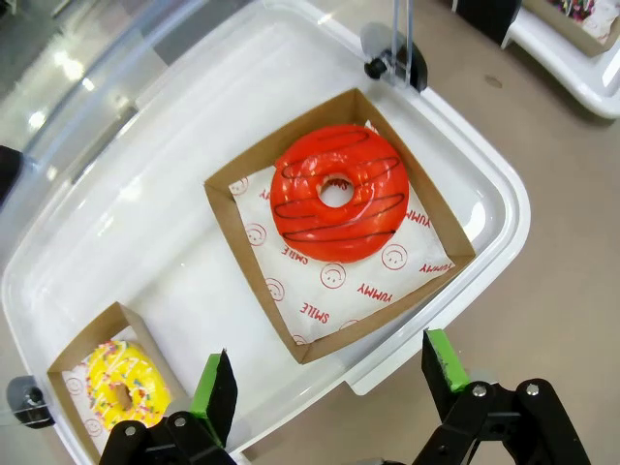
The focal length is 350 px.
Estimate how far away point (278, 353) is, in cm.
24.0
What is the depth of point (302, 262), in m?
0.24
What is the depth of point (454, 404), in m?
0.09
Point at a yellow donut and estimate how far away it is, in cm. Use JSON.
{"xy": [119, 367], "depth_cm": 22.7}
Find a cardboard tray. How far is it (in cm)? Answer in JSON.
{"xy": [350, 107], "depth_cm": 23.6}
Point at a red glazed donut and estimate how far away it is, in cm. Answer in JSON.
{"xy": [347, 232], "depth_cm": 21.2}
